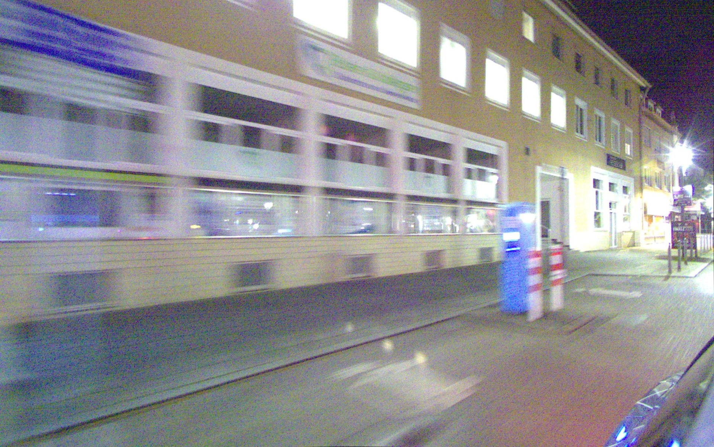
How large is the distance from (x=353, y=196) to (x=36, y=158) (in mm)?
6138

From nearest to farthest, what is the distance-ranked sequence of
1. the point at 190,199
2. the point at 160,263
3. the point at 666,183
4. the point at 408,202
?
1. the point at 160,263
2. the point at 190,199
3. the point at 408,202
4. the point at 666,183

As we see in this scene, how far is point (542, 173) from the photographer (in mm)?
15955

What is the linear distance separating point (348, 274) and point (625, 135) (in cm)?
2302

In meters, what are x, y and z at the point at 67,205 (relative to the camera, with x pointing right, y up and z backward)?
(-4.57, 0.21, -5.92)

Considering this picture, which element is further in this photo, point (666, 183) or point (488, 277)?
point (666, 183)

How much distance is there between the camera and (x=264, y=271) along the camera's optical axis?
7877 mm

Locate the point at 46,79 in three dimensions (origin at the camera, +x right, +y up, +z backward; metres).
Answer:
(-2.51, 1.10, -3.03)

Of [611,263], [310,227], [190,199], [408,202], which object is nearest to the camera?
[190,199]

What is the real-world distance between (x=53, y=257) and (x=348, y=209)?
235 inches

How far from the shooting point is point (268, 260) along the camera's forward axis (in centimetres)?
804

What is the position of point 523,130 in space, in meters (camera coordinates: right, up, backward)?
(7.00, 3.49, -15.09)

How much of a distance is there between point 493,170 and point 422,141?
3.34m

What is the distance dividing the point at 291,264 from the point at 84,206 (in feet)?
13.0

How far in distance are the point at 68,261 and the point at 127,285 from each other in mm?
932

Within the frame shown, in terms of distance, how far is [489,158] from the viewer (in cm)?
1509

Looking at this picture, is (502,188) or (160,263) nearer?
(160,263)

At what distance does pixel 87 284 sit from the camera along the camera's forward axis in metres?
6.10

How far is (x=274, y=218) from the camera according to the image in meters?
8.28

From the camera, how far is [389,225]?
34.2ft

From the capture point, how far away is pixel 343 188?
9182 mm

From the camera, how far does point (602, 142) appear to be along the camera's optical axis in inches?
809

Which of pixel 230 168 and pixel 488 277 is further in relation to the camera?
pixel 488 277
